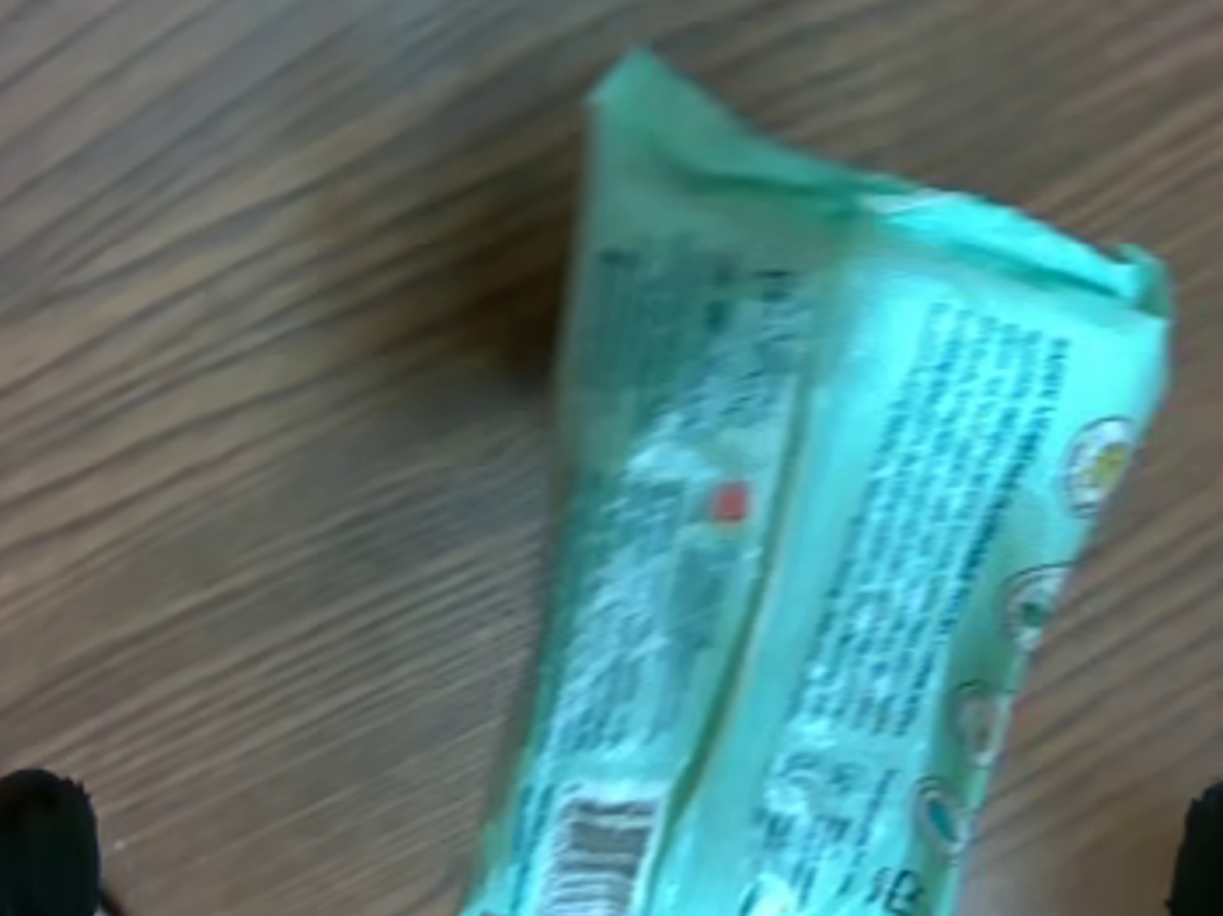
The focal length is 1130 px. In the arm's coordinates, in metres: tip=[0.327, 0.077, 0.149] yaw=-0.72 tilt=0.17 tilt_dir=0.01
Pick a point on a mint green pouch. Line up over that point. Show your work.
Mint green pouch: at (865, 360)
Spot straight below the gripper: (593, 580)
Offset right in the picture ≈ 0.031 m
Offset up in the picture ≈ 0.028 m
Picture right, in the arm's axes = (cos(yaw), sin(yaw)) = (cos(-0.72), sin(-0.72)) = (0.752, -0.659)
Picture up, in the arm's axes = (-sin(yaw), cos(yaw)) = (0.659, 0.752)
Move = offset right × picture right + offset up × picture up = 0.031 × (0.752, -0.659) + 0.028 × (0.659, 0.752) = (0.042, 0.001) m
Goal = tip + move = (0.327, 0.077) + (0.042, 0.001) = (0.369, 0.078) m
Distance to move = √(0.042² + 0.001²) = 0.042 m
Lined up to begin with (within 0.02 m)? 0.042 ≥ 0.02, so no
